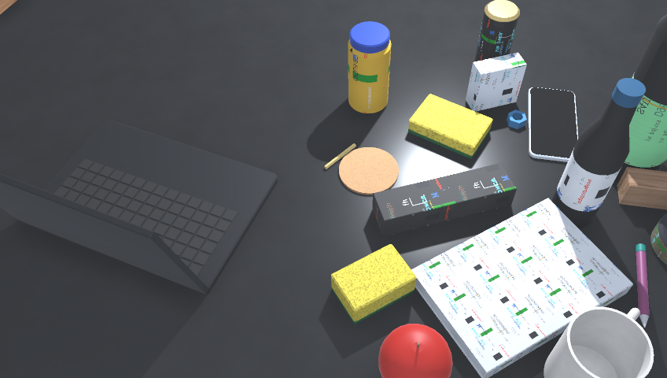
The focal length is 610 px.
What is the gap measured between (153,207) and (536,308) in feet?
1.730

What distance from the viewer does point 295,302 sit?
30.33 inches

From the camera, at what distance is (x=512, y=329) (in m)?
0.715

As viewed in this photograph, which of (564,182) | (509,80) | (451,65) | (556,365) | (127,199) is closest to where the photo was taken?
(556,365)

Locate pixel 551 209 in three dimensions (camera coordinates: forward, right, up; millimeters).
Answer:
(819, 295, -28)

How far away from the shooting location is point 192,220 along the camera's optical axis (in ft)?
2.754

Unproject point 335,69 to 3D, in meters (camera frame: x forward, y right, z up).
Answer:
(1.041, 0.003, 0.205)

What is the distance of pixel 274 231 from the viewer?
0.839 meters

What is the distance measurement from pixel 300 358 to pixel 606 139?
1.452ft

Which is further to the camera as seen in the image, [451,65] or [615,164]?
[451,65]

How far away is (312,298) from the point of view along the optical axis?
773mm

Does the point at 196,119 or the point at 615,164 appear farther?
the point at 196,119

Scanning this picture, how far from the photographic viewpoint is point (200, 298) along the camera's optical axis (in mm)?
778

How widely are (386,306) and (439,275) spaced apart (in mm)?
77

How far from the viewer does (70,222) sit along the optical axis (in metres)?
0.705

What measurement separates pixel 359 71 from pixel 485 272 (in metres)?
0.347

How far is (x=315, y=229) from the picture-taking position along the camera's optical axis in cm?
83.9
